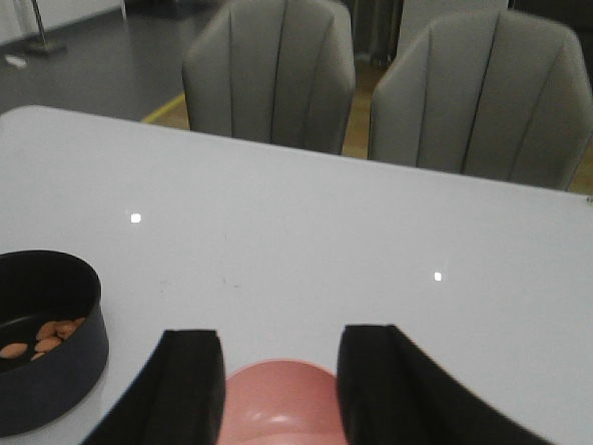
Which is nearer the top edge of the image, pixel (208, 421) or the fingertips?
The fingertips are nearer the top of the image than pixel (208, 421).

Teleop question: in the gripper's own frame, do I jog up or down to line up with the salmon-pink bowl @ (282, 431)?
It's down in the gripper's frame.

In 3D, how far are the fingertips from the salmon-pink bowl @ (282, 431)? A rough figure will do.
0.34 m away.

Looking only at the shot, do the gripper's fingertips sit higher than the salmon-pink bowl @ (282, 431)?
Yes.

